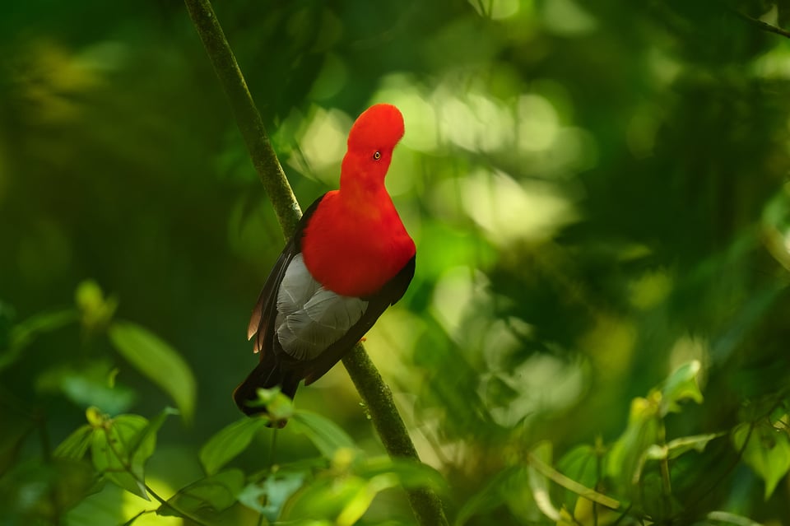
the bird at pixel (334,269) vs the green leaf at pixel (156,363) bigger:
The bird.
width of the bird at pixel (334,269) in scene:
11.4 cm.
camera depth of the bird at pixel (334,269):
115.7 cm.
